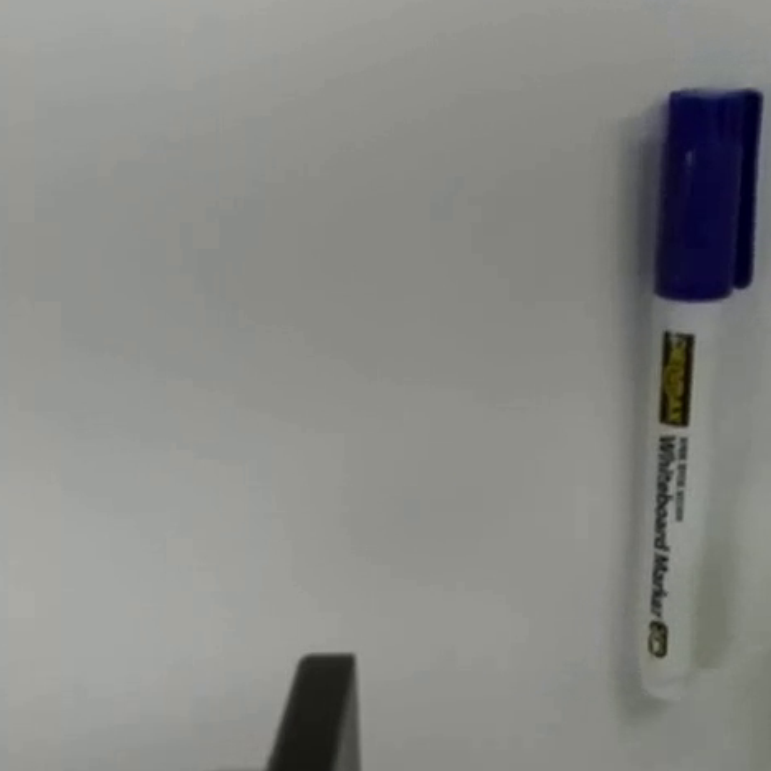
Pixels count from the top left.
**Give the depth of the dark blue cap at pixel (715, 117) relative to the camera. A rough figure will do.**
0.22m

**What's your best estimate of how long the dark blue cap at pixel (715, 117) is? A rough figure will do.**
0.04m

